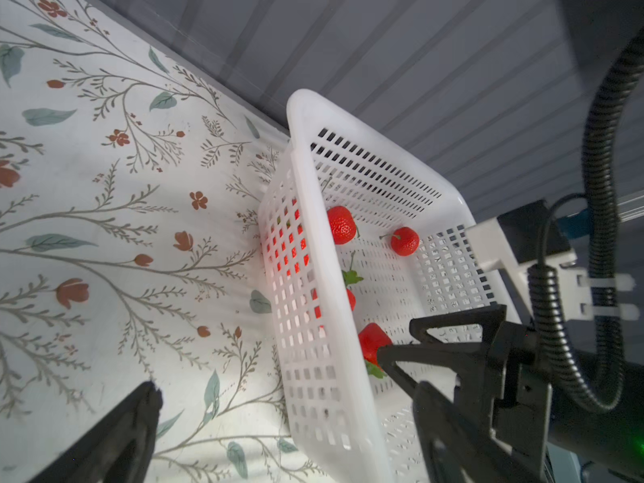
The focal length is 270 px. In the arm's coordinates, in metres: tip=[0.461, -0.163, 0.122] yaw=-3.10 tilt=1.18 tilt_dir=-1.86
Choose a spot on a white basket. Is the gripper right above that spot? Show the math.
White basket: pixel (353, 430)
Spot straight below the gripper: (177, 411)
Error right in the picture ≈ 0.042 m
Error up in the picture ≈ -0.010 m
Picture right, in the arm's axes = (cos(yaw), sin(yaw)) = (cos(-3.10), sin(-3.10)) = (-0.999, -0.042)
Picture up, in the arm's axes = (-sin(yaw), cos(yaw)) = (0.042, -0.999)
Move = error right × picture right + error up × picture up = 0.042 × (-0.999, -0.042) + (-0.010) × (0.042, -0.999) = (-0.042, 0.008) m
Goal = tip + move = (0.461, -0.163) + (-0.042, 0.008) = (0.419, -0.155) m
Distance to move = √((-0.042)² + 0.008²) = 0.043 m
Lined up (within 0.02 m)? 0.043 ≥ 0.02, so no
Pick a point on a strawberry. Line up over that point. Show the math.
Strawberry: pixel (339, 217)
Spot straight below the gripper: (177, 411)
Error right in the picture ≈ 0.115 m
Error up in the picture ≈ 0.164 m
Picture right, in the arm's axes = (cos(yaw), sin(yaw)) = (cos(-3.10), sin(-3.10)) = (-0.999, -0.042)
Picture up, in the arm's axes = (-sin(yaw), cos(yaw)) = (0.042, -0.999)
Move = error right × picture right + error up × picture up = 0.115 × (-0.999, -0.042) + 0.164 × (0.042, -0.999) = (-0.108, -0.169) m
Goal = tip + move = (0.461, -0.163) + (-0.108, -0.169) = (0.353, -0.332) m
Distance to move = √((-0.108)² + (-0.169)²) = 0.201 m
Lined up before moving (within 0.02 m)? 0.201 ≥ 0.02, so no
